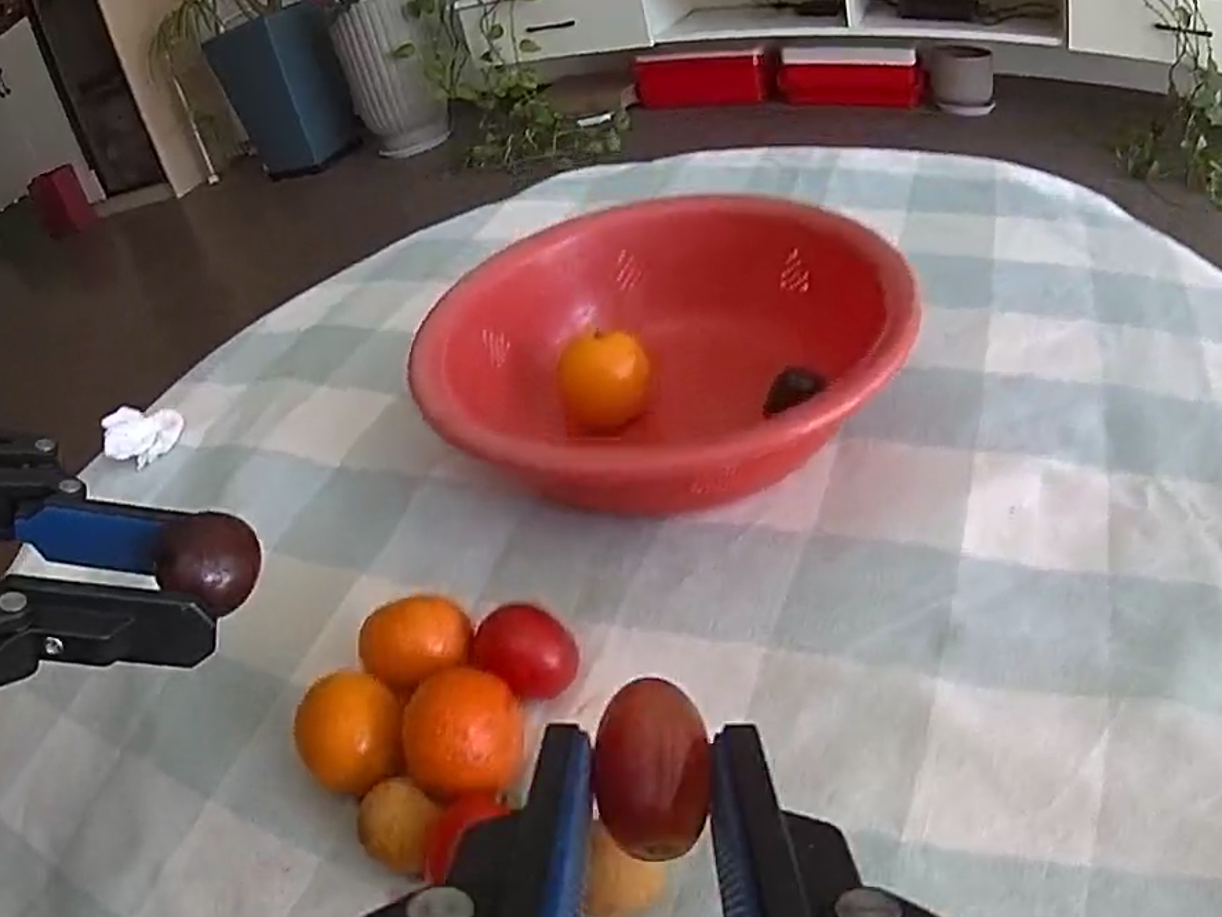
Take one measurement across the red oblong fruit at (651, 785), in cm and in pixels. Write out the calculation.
Real span ≈ 2.8 cm
Edges: (651, 677), (651, 862)
Span in the image = 862 − 677 = 185 px
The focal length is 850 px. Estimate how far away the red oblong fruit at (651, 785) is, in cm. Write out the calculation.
Depth = focal length × real span ÷ span in the image = 850 × 2.8 ÷ 185 = 12.9 cm
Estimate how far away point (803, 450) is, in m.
0.288
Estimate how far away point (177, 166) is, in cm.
259.5
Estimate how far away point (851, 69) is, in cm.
180.2
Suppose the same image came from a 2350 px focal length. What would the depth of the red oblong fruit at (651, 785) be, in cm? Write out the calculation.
Depth = focal length × real span ÷ span in the image = 2350 × 2.8 ÷ 185 = 35.6 cm
